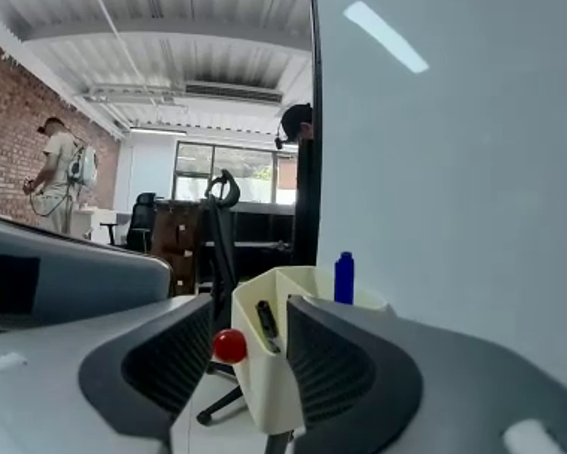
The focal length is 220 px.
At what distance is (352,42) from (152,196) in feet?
9.891

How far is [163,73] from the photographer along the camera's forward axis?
2460 millimetres

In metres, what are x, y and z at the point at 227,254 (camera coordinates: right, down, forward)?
(-0.226, 0.117, 0.907)

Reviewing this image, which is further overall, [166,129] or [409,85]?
[166,129]

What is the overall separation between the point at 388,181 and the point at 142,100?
12.982 feet

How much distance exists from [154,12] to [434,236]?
9.053ft

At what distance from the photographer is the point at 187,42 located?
1906 millimetres

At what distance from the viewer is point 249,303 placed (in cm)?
23.9

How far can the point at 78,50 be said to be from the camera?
159.0cm

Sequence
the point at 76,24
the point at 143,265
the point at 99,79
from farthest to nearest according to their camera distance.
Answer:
1. the point at 99,79
2. the point at 76,24
3. the point at 143,265

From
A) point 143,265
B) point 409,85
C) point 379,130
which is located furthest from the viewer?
point 379,130

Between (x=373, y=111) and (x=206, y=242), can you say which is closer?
(x=373, y=111)

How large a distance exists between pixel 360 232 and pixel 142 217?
296.5 cm

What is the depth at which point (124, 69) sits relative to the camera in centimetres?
221.9

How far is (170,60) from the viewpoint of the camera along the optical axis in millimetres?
2191

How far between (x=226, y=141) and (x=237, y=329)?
4.444 m

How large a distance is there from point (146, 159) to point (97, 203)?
1376 millimetres

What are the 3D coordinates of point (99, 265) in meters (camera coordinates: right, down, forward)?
(-0.066, 0.016, 0.066)

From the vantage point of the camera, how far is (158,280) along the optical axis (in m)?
0.091

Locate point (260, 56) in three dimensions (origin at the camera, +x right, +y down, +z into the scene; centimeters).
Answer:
(-23.3, -210.2, 228.2)

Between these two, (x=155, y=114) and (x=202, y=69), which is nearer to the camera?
(x=202, y=69)

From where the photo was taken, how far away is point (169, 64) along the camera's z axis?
2.281 meters

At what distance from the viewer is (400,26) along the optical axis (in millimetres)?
150
